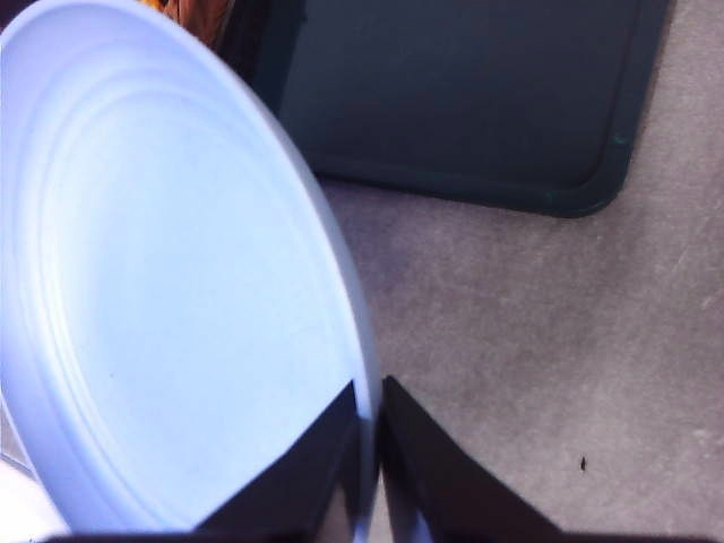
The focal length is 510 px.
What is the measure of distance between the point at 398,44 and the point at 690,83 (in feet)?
0.506

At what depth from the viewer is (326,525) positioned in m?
0.071

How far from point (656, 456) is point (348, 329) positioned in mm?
185

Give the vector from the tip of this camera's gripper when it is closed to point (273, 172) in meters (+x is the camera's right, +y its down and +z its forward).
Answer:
(-0.027, -0.055, 0.011)

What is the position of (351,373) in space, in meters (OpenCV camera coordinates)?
(-0.005, 0.027, 0.130)

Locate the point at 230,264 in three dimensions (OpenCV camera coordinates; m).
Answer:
(-0.042, -0.002, 0.153)

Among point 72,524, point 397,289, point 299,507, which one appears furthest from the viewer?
point 397,289

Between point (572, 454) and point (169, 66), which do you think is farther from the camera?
point (572, 454)

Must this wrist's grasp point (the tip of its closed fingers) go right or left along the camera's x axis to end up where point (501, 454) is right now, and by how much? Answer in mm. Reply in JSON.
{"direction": "right", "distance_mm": 60}

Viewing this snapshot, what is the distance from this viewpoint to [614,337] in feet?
0.761

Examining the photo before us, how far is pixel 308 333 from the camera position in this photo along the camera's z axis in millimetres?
140

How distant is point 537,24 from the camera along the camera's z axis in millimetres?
272

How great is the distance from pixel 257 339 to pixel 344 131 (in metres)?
0.185

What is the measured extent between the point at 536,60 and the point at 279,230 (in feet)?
0.648

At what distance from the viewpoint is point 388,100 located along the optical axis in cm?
29.7

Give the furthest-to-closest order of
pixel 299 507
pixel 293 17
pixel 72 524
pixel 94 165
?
pixel 293 17, pixel 72 524, pixel 94 165, pixel 299 507

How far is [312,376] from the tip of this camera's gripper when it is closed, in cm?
2.4

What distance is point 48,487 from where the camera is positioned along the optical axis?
20.6 centimetres

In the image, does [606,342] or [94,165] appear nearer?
[94,165]

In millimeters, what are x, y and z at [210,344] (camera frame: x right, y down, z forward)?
(-51, 24, 164)

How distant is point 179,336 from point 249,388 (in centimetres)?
3.5

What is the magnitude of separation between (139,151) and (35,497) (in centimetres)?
30.6

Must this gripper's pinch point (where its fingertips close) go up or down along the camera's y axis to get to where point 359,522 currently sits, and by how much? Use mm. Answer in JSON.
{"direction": "down", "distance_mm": 20}

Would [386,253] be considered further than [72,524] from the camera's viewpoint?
Yes

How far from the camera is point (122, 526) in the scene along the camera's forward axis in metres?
0.196

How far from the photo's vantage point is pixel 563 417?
233 mm

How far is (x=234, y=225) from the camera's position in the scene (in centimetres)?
14.9
